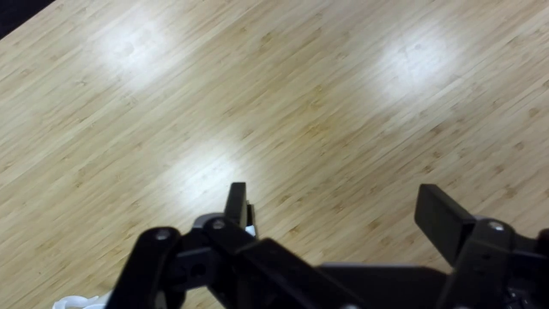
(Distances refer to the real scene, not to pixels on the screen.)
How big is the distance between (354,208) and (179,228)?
0.206 m

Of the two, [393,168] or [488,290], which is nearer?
[488,290]

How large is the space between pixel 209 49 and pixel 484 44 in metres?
0.321

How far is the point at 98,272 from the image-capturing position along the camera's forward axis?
367mm

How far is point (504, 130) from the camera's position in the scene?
365mm

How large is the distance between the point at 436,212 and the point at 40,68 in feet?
1.432

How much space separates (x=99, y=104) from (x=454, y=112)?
1.362 ft

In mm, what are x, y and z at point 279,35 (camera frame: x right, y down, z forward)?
(6, -141, 370)

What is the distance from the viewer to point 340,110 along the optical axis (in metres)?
0.369

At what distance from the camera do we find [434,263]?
36.5 cm

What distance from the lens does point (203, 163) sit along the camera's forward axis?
1.210ft

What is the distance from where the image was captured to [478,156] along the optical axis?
1.202 feet

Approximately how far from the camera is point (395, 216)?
368 mm

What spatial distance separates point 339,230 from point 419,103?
0.574 feet

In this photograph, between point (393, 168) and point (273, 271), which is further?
point (393, 168)

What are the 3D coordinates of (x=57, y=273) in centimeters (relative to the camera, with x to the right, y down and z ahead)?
(-25.2, 13.6, 36.6)

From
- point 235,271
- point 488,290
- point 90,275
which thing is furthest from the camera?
point 90,275

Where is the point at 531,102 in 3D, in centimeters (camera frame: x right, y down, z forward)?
(29.7, -6.2, 36.5)

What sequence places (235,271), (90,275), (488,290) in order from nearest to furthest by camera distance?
(488,290) → (235,271) → (90,275)

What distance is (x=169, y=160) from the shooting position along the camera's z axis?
369 millimetres

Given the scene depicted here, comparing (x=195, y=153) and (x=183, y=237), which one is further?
(x=195, y=153)

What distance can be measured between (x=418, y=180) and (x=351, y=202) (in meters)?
0.083

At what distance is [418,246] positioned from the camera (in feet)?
1.203
